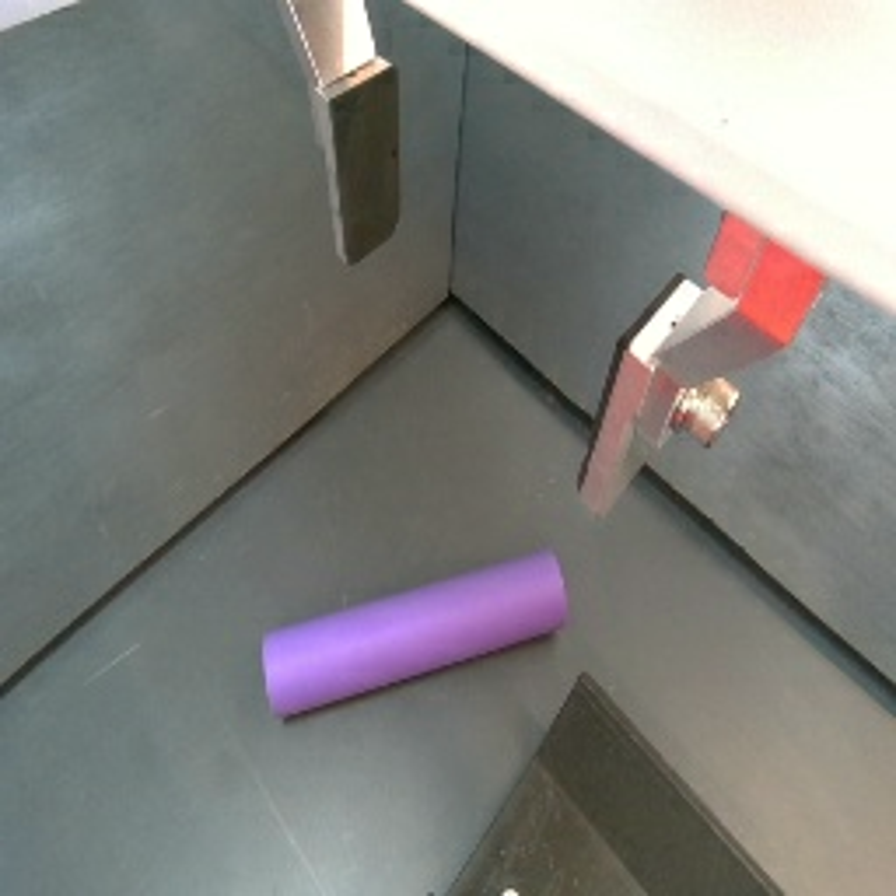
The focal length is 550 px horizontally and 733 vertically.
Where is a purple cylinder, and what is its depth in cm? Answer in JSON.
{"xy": [418, 635], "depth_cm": 26.8}
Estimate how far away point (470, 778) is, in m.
0.265
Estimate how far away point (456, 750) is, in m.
0.271
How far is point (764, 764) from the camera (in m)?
0.268
